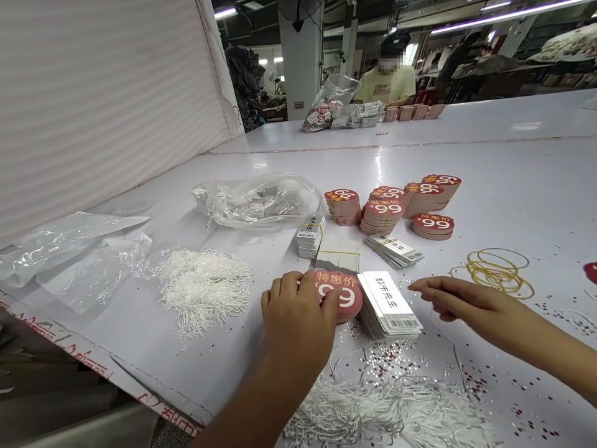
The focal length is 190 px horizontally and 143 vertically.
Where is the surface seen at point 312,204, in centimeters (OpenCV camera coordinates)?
(3.4, -6.9, 53.6)

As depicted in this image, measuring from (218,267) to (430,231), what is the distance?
43.0 cm

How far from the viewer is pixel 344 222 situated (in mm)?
491

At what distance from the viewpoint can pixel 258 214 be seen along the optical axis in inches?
18.08

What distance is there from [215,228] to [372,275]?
38.6cm

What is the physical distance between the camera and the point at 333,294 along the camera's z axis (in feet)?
0.805

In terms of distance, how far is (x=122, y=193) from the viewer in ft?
2.584

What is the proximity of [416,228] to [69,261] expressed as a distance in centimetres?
82.9

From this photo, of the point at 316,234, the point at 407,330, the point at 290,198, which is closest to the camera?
the point at 407,330

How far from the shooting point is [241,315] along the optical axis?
306 mm

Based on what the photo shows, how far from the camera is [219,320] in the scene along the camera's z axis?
0.297 m

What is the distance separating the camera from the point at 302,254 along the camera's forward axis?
398 mm

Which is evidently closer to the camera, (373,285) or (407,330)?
(407,330)

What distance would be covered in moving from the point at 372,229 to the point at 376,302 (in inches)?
8.10

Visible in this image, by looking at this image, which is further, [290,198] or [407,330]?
[290,198]

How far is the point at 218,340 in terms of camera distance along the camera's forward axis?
275 millimetres

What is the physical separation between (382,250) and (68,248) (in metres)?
0.694

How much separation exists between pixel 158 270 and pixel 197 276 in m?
0.137

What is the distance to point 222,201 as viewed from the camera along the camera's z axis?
0.387 m

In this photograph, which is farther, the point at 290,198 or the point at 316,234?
the point at 290,198

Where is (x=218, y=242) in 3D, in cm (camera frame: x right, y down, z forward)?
(-20.0, 6.3, 45.8)

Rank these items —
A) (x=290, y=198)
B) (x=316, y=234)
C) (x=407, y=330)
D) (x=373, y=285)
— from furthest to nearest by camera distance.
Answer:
(x=290, y=198)
(x=316, y=234)
(x=373, y=285)
(x=407, y=330)

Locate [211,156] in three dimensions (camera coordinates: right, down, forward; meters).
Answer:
(-0.535, -0.552, 1.123)
